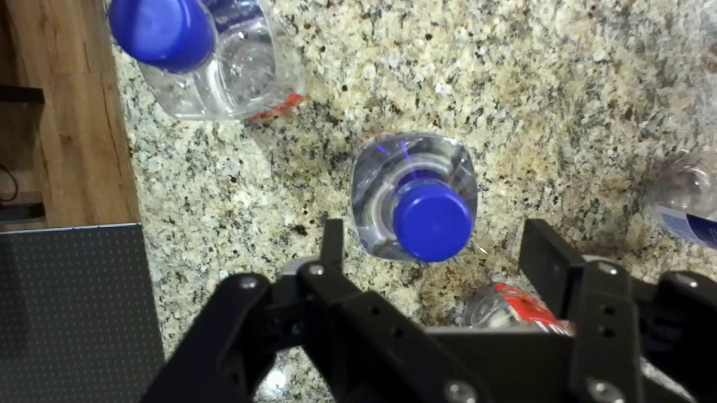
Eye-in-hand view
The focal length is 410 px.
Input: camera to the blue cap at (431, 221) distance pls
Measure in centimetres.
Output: 15 centimetres.
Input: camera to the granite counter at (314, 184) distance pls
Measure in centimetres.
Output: 34 centimetres.
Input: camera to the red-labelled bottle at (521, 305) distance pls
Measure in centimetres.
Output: 30 centimetres.
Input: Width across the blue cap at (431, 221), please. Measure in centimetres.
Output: 3 centimetres.
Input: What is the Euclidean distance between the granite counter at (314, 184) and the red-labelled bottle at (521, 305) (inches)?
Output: 7 inches.
